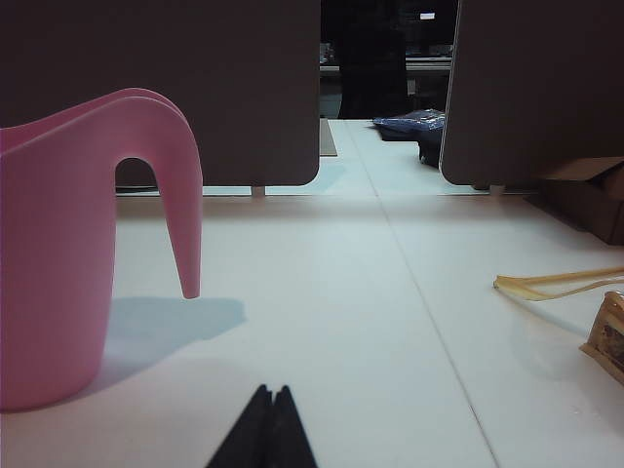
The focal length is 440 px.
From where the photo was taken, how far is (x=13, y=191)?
10.19 inches

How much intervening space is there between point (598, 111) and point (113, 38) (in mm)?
711

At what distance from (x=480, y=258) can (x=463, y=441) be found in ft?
0.93

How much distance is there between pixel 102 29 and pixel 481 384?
64.1 centimetres

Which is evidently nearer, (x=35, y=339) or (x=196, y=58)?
(x=35, y=339)

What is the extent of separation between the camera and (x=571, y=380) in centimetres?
35.2

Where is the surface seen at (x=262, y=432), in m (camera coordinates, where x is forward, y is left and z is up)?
(0.087, 0.011, -0.039)

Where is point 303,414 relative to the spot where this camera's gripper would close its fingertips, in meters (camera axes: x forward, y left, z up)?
(0.223, 0.001, -0.093)

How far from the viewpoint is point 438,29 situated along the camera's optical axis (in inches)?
145.37

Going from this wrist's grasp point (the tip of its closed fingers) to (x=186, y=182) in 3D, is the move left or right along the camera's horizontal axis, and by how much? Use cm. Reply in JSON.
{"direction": "left", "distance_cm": 8.6}

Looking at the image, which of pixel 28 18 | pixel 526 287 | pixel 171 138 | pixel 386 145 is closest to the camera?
pixel 171 138

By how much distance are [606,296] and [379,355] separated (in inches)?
7.58

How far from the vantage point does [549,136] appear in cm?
68.9

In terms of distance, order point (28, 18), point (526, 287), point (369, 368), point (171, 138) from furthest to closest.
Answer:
point (28, 18), point (526, 287), point (369, 368), point (171, 138)

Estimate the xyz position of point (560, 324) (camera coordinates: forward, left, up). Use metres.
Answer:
(0.422, -0.229, -0.087)

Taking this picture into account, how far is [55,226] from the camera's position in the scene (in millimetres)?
283

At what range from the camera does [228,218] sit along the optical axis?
2.147ft

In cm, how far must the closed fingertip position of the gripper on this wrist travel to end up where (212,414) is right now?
25.0

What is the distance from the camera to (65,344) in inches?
12.81

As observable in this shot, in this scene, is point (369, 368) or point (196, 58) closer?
point (369, 368)

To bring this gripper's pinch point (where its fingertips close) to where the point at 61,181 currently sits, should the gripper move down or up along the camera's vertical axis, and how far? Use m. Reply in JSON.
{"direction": "up", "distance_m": 0.068}

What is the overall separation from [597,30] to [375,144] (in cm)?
53.7

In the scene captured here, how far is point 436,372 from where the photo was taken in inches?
14.14

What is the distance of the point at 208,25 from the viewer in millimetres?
619

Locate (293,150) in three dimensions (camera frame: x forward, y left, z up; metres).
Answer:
(0.704, 0.038, 0.130)

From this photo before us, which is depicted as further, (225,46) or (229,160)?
(229,160)

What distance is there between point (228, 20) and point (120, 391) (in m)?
0.50
